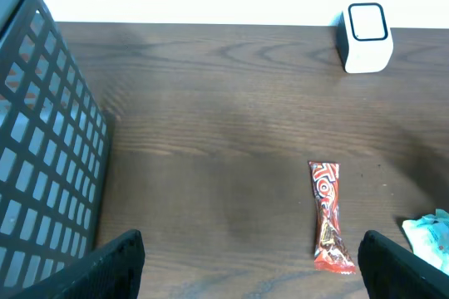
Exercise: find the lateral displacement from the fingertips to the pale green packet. right 26.7cm
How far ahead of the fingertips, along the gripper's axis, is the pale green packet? 21.2cm
